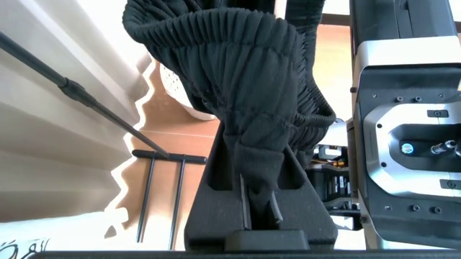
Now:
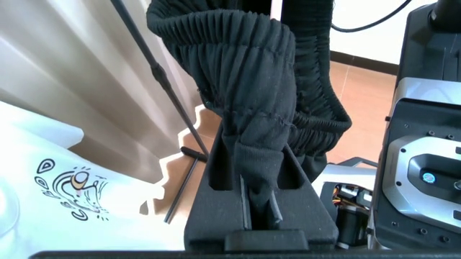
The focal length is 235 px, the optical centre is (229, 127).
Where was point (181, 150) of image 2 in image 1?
[132, 154]
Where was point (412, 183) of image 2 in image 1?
[396, 161]
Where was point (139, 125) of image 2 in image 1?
[72, 147]
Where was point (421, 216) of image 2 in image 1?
[411, 194]
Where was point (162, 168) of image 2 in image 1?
[117, 180]
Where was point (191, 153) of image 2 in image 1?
[145, 154]
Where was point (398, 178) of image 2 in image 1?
[382, 158]
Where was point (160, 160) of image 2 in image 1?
[112, 172]
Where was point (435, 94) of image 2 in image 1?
[396, 56]
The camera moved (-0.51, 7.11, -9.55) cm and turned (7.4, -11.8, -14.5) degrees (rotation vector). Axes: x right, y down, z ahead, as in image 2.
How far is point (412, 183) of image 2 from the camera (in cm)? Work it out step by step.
Match in image 1: (396, 161)
Lens distortion: small
Without the rotation = (396, 161) rotated by (-7.4, 11.8, 14.5) degrees = (470, 261)
Shift in y = 261 - 183 = 78 px
Pixels from centre = 261 - 127 = 134 px
Depth = (focal length * move down - pixels from centre * move ahead) / shift = (235 * 7.11 - 134 * (-9.55)) / 78 = (1670.85 - (-1279.7)) / 78 = 2950.55 / 78 = 37.8 cm
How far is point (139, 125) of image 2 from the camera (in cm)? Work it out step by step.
Match in image 1: (72, 147)
Lens distortion: small
Without the rotation = (72, 147) rotated by (-7.4, 11.8, 14.5) degrees = (129, 143)
Shift in y = 143 - 125 = 18 px
Pixels from centre = 143 - 127 = 16 px
Depth = (focal length * move down - pixels from centre * move ahead) / shift = (235 * 7.11 - 16 * (-9.55)) / 18 = (1670.85 - (-152.8)) / 18 = 1823.65 / 18 = 101.3 cm
